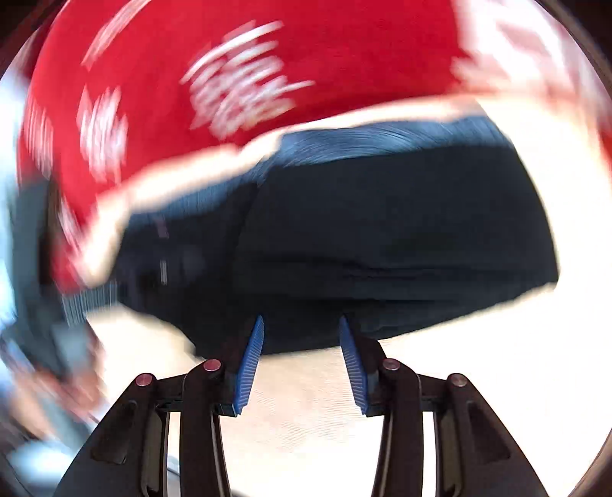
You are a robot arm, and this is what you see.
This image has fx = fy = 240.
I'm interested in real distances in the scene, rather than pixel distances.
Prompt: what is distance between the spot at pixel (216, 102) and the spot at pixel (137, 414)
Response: I get 13.9 inches.

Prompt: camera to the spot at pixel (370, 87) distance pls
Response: 8.4 inches.

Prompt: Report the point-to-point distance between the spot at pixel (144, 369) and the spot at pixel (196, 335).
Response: They're about 5.9 inches apart.

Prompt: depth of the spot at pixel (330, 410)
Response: Its depth is about 7.0 inches.

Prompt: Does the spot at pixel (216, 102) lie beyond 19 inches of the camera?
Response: nope

